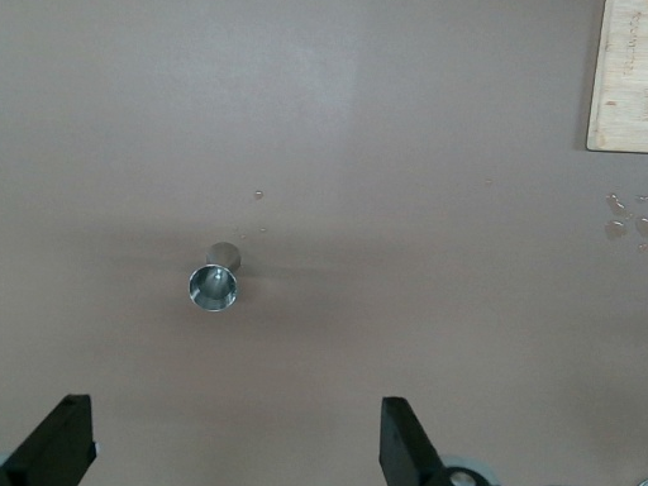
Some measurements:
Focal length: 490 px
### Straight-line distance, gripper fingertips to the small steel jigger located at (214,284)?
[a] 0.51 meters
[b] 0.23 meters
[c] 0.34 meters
[c] 0.34 meters

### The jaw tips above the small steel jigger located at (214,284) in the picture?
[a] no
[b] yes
[a] no

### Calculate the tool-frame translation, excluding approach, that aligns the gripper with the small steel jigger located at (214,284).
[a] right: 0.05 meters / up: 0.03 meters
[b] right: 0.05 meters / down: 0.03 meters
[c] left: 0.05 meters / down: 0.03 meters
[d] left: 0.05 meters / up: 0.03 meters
[c] left: 0.05 meters / down: 0.03 meters

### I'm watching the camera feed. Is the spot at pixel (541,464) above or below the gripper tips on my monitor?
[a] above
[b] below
[b] below

